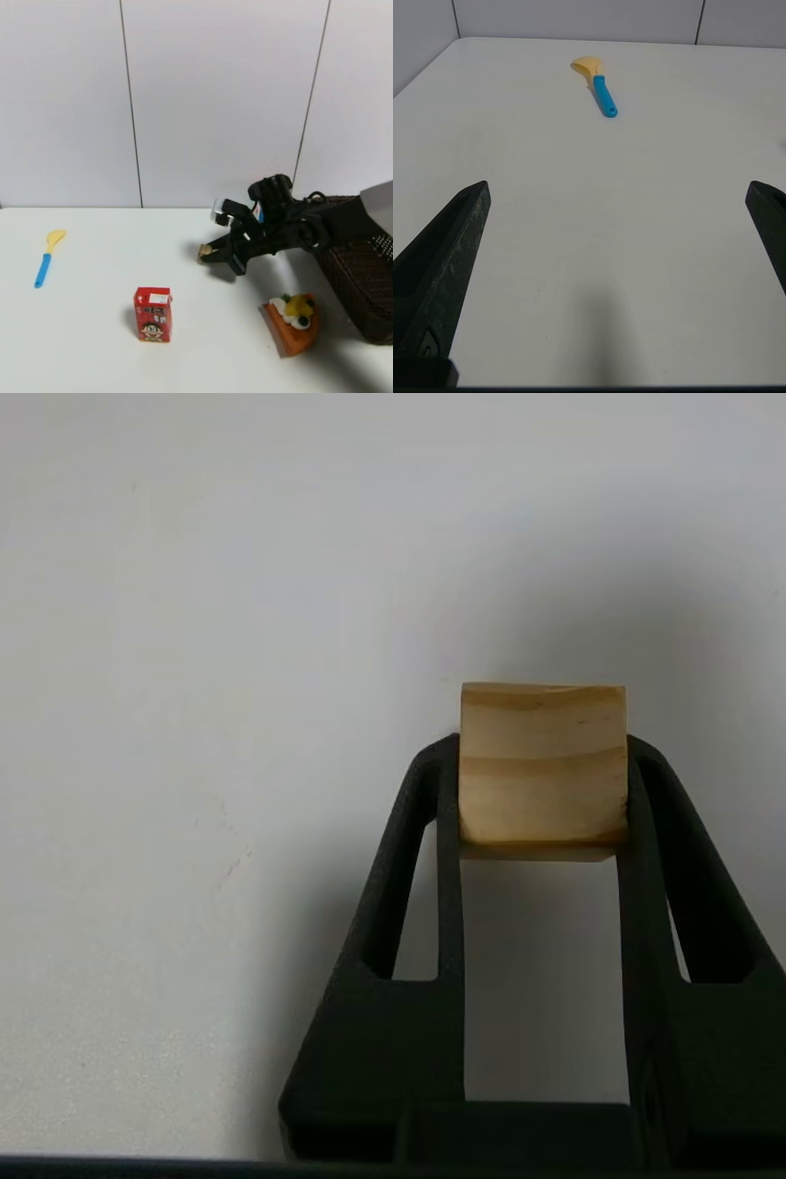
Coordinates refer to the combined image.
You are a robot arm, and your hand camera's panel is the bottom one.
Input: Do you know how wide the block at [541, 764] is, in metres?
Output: Somewhere near 0.028 m.
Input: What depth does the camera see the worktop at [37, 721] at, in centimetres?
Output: About 14.6 cm.
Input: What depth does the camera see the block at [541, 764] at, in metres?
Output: 0.119 m.
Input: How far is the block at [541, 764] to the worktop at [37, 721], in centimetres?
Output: The distance is about 10.5 cm.
